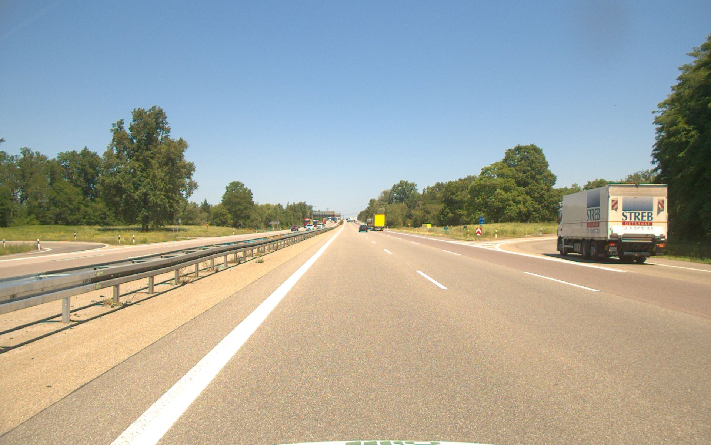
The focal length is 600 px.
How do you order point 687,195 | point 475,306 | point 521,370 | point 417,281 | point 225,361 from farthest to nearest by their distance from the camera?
1. point 687,195
2. point 417,281
3. point 475,306
4. point 225,361
5. point 521,370

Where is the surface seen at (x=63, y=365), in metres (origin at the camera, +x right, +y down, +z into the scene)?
(-3.25, 1.53, 6.53)

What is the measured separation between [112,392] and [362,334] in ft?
12.4

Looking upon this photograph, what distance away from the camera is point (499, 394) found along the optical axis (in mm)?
5521

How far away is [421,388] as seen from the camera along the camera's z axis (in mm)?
5711

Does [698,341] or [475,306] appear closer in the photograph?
[698,341]

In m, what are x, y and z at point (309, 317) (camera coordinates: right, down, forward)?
(-0.87, 1.57, 9.98)

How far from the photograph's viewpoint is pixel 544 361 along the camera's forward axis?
22.4ft

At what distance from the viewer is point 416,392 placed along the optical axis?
5.55 meters

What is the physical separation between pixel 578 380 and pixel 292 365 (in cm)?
299

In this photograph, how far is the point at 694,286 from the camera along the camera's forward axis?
54.2ft

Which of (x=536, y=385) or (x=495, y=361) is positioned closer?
(x=536, y=385)

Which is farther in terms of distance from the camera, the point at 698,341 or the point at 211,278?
the point at 211,278

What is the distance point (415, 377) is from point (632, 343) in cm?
372

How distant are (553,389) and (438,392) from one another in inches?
43.8

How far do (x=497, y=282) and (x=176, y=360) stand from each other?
11594mm

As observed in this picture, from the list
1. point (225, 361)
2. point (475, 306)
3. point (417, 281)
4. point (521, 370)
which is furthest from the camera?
point (417, 281)

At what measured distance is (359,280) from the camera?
55.3ft

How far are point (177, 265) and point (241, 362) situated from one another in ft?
25.1

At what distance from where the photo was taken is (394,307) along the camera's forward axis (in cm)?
1120

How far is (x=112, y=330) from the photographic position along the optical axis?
8730mm

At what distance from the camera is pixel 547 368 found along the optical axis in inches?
257

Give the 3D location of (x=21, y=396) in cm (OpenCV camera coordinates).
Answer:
(-302, 150, 532)
